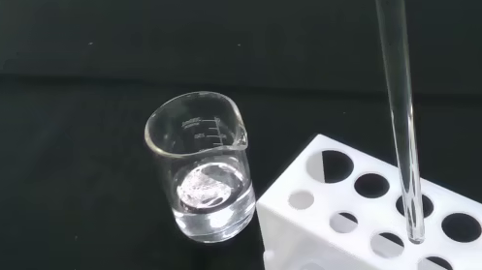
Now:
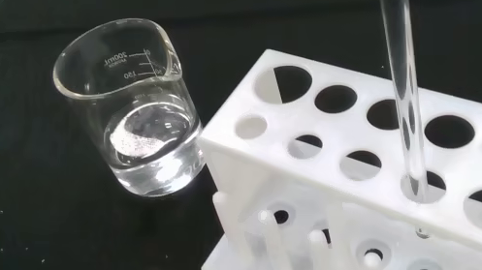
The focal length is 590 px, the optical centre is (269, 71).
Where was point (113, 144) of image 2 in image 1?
[179, 193]
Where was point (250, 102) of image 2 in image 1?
[302, 178]
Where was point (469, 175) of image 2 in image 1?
[473, 266]
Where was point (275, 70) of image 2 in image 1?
[323, 153]
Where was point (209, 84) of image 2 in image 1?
[260, 149]
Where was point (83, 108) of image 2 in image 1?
[162, 161]
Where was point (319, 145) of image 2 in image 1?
[355, 223]
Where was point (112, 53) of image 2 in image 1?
[190, 117]
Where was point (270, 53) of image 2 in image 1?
[320, 138]
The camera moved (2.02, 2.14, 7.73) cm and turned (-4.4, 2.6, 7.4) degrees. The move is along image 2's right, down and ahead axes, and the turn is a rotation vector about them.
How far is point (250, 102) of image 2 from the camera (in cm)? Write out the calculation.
In image 1: (302, 178)
Lens distortion: small
Without the rotation = (302, 178) rotated by (4.4, -2.6, -7.4) degrees = (285, 128)
Parallax in x = 285 − 250 = 35 px
Pixels from centre = 285 − 269 = 16 px
Depth = (focal length × move right − pixels from centre × move ahead) ÷ parallax = (590 × 2.02 − 16 × 7.73) ÷ 35 = (1191.8 − 123.68) ÷ 35 = 1068.12 ÷ 35 = 30.5 cm
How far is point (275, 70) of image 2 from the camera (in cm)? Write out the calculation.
In image 1: (323, 153)
Lens distortion: small
Without the rotation = (323, 153) rotated by (4.4, -2.6, -7.4) degrees = (303, 101)
Parallax in y = 101 − 70 = 31 px
Pixels from centre = 101 − 71 = 30 px
Depth = (focal length × move down − pixels from centre × move ahead) ÷ parallax = (590 × 2.14 − 30 × 7.73) ÷ 31 = (1262.6 − 231.9) ÷ 31 = 1030.7 ÷ 31 = 33.2 cm
